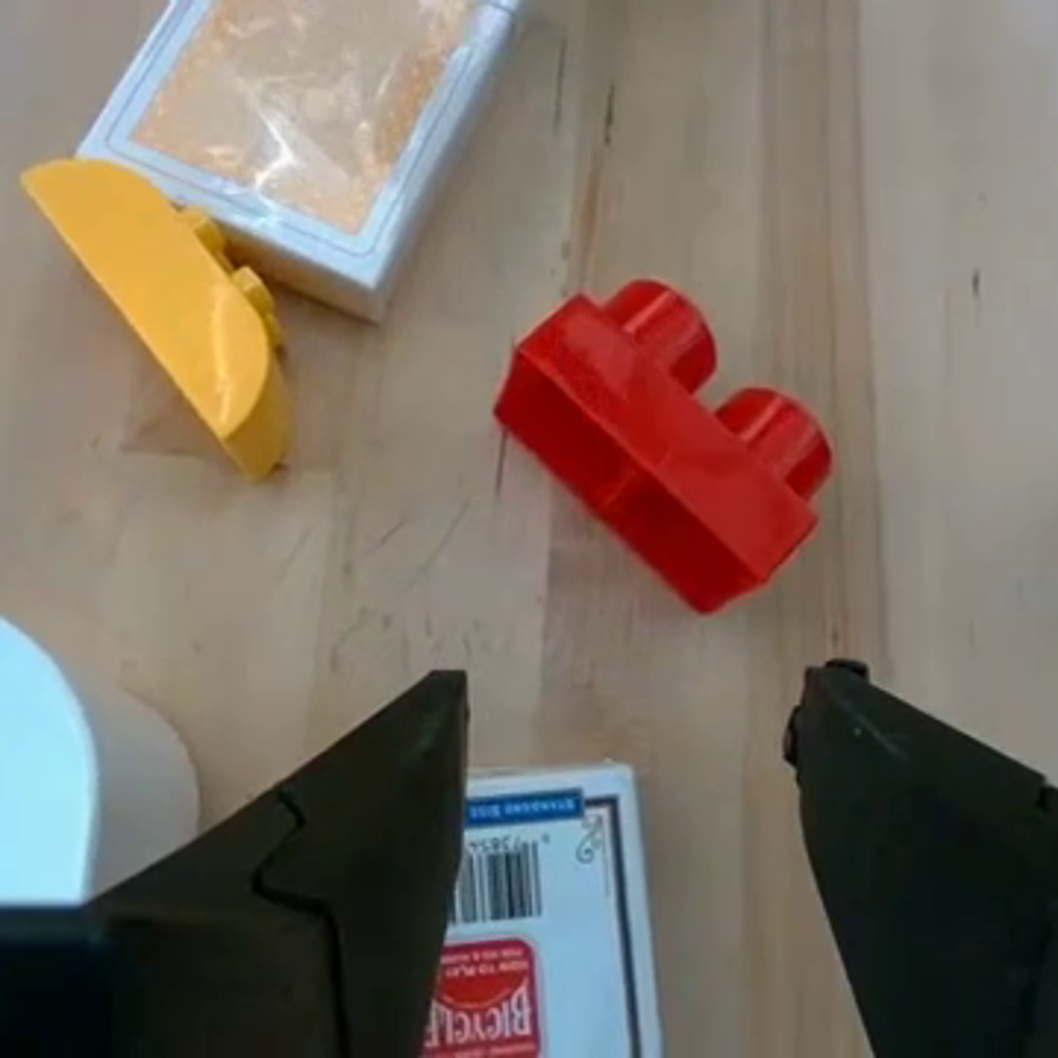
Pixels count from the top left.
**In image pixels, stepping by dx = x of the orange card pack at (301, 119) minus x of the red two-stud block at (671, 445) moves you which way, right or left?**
left

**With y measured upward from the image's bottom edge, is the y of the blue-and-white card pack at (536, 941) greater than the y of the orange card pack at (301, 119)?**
no

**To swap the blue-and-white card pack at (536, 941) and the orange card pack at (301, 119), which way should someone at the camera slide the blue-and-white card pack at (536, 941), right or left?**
left

